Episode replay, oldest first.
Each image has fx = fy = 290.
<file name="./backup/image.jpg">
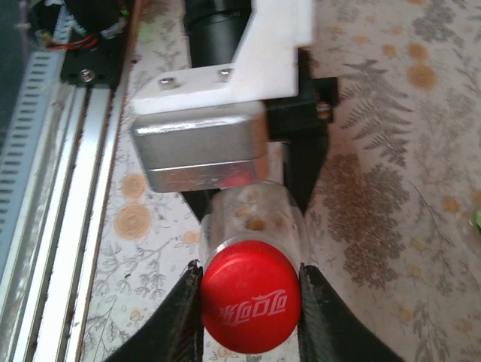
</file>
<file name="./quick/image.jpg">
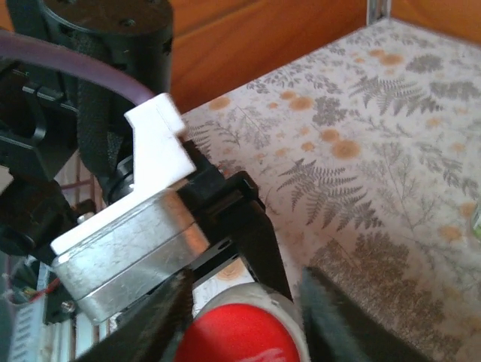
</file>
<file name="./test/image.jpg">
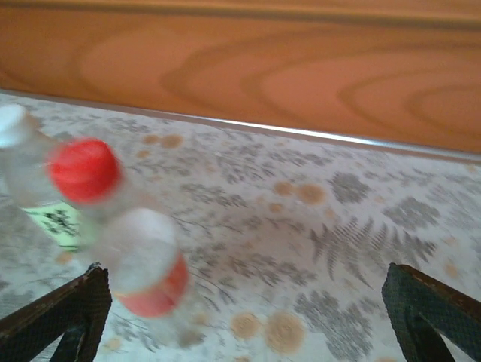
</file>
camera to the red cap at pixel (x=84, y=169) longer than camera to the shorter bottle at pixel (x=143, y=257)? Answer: no
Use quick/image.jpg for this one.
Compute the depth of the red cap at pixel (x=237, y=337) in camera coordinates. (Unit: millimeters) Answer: about 69 millimetres
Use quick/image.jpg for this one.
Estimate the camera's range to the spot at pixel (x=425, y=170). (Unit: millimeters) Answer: about 374 millimetres
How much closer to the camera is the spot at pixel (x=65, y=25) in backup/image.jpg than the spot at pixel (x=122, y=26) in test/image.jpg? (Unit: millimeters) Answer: 127 millimetres
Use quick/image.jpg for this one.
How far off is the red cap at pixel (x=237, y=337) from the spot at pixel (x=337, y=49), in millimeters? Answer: about 681 millimetres
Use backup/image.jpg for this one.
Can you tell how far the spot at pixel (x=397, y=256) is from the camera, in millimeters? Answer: about 318 millimetres
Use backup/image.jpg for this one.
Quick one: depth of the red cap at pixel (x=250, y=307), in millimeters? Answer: about 80 millimetres
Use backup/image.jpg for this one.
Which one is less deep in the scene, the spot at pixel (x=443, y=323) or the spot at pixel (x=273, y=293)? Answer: the spot at pixel (x=273, y=293)
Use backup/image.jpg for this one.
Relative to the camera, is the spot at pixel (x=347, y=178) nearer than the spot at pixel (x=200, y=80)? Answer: no
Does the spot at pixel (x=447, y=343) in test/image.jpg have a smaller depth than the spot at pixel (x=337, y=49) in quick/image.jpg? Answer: yes
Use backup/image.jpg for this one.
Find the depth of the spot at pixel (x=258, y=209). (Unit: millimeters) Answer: about 112 millimetres
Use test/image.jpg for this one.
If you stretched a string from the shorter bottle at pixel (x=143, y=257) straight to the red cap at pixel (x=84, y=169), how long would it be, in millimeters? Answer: about 63 millimetres
